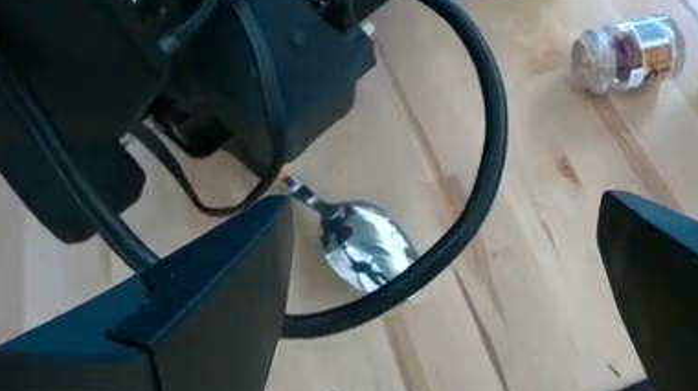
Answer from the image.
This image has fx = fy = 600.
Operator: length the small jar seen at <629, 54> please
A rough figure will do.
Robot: 7 centimetres
